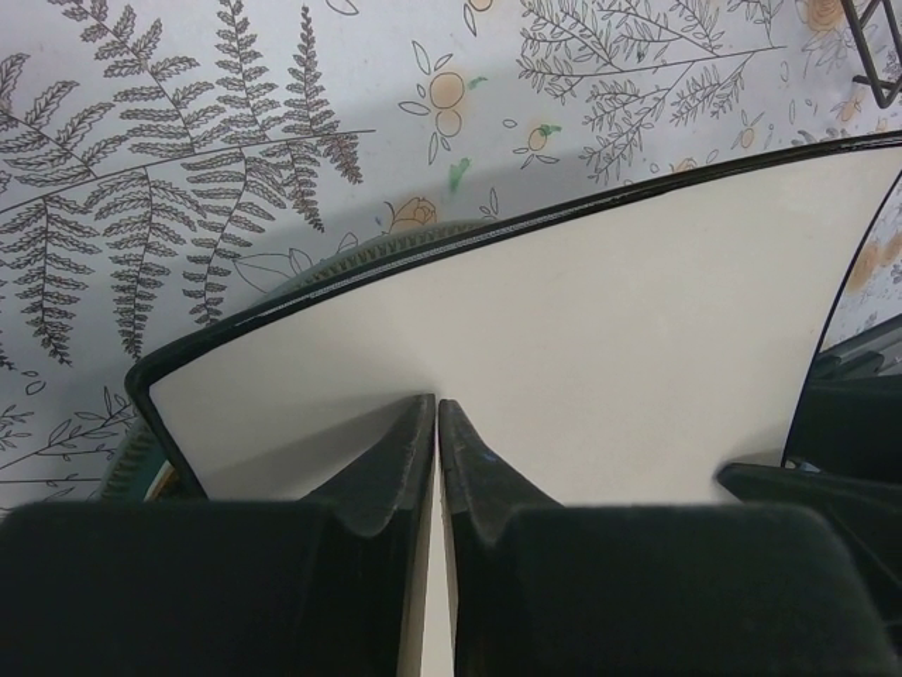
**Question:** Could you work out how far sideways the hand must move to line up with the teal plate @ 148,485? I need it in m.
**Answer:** 0.068 to the left

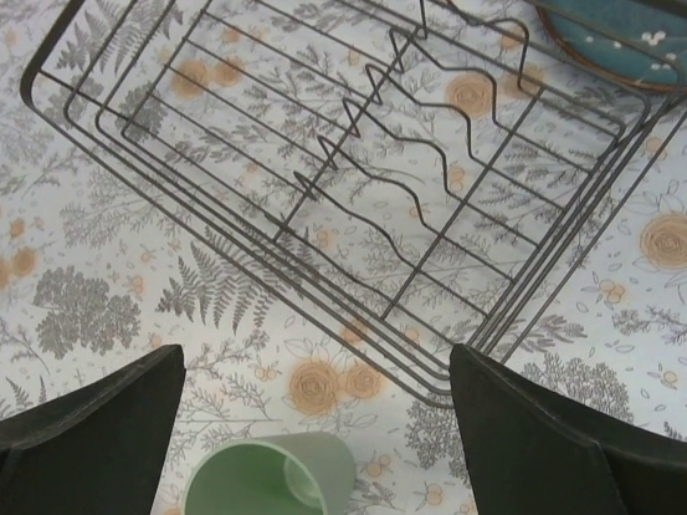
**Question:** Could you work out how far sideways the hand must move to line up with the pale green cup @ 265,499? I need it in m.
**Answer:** 0.037 to the left

